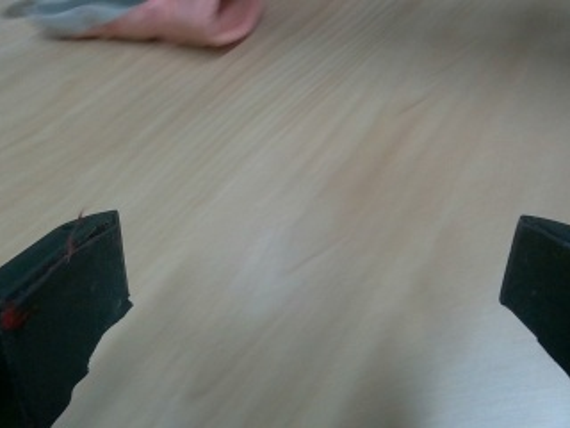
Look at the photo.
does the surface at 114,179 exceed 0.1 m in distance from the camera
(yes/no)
yes
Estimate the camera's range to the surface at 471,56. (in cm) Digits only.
26.4
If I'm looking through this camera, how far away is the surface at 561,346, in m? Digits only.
0.076
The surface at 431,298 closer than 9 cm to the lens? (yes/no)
no
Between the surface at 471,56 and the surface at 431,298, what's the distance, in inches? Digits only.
7.5
